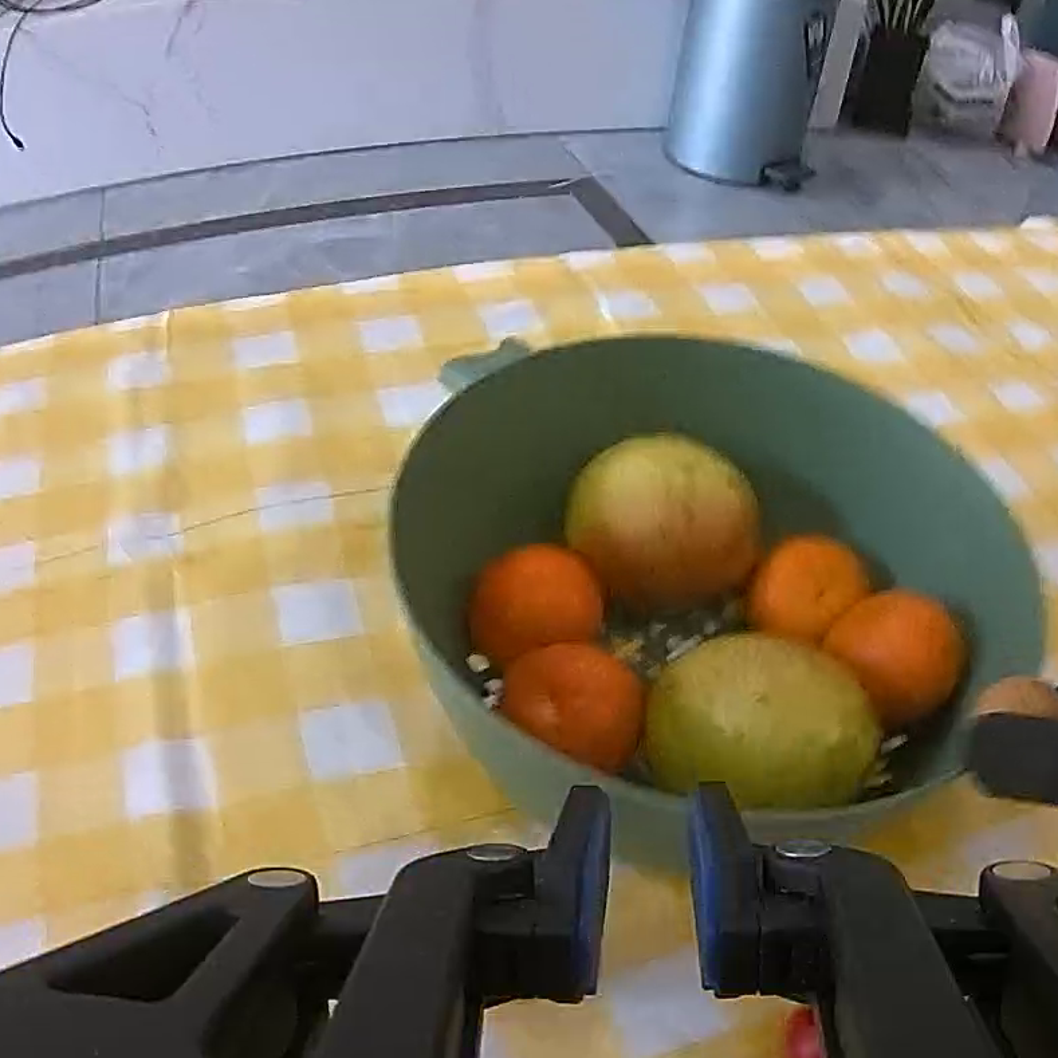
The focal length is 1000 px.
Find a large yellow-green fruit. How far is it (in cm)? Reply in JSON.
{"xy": [763, 718], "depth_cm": 27.1}
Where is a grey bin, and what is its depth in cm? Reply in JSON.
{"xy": [763, 10], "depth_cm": 142.5}
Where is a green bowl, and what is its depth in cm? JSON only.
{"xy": [830, 457], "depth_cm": 36.9}
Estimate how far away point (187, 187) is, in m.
1.39
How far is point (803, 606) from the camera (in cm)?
34.0
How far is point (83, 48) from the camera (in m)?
1.19
